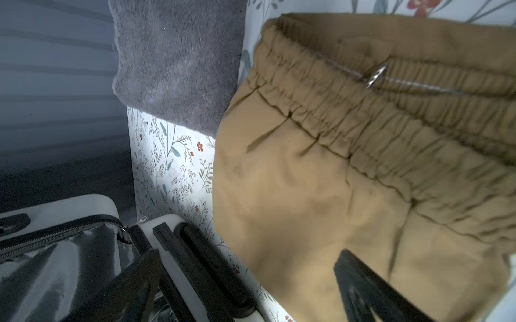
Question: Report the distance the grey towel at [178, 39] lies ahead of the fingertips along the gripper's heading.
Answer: 201 millimetres

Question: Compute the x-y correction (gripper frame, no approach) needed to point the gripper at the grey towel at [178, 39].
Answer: 84 millimetres left and 109 millimetres up

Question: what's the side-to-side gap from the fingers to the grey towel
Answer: 84 millimetres left

